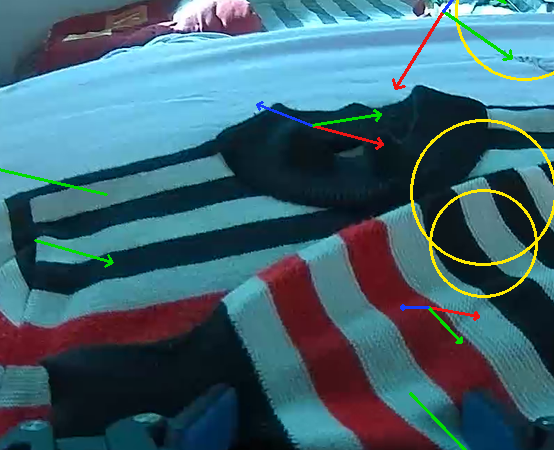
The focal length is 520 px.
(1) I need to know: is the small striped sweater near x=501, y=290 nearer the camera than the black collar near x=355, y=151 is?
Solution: yes
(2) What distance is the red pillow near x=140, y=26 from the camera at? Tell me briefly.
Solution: Somewhere near 1388mm.
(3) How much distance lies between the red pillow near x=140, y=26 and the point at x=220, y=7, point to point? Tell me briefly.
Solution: Around 249mm, point to point.
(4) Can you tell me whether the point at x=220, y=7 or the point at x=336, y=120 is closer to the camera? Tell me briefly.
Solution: The closer one is the point at x=336, y=120.
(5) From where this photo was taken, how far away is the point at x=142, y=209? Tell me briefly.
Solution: Roughly 260mm from the viewpoint.
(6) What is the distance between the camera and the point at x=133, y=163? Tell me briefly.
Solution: The depth is 293mm.
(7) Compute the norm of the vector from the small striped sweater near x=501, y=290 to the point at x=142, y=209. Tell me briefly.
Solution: Roughly 175mm in a straight line.
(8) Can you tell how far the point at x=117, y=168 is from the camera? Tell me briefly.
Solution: Looks like 290mm.
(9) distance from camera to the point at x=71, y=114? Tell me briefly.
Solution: It's about 384mm away.
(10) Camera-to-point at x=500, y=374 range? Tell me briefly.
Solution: Close to 159mm.
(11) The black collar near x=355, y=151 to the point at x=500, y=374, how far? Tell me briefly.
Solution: Roughly 158mm.
